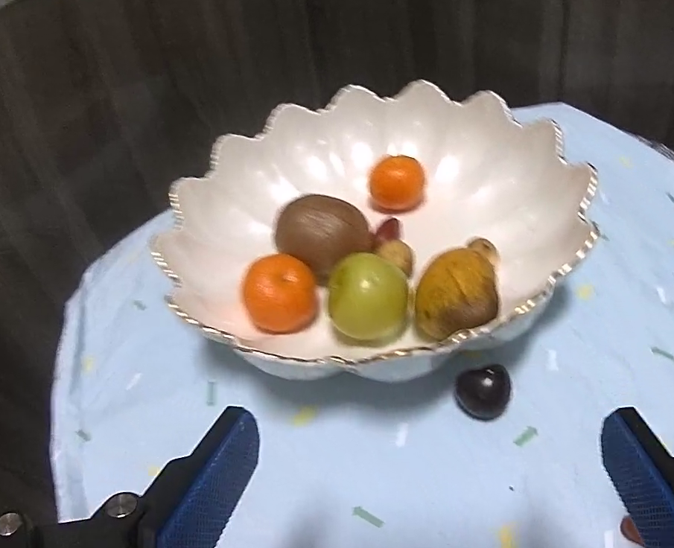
Operator: What's the camera depth reading for the spot at pixel (90, 216) (millimeters)? Answer in a sentence.
Robot: The estimated depth of the spot at pixel (90, 216) from the camera is 459 millimetres.
Operator: Please report the distance between the lens and the spot at pixel (608, 36). (in millimeters) Answer in a sentence.
Robot: The estimated depth of the spot at pixel (608, 36) from the camera is 390 millimetres.
Operator: I'm wondering how far the spot at pixel (528, 420) is from the spot at pixel (255, 534). (in millimeters) Answer in a sentence.
Robot: From the spot at pixel (255, 534) to the spot at pixel (528, 420) it is 152 millimetres.
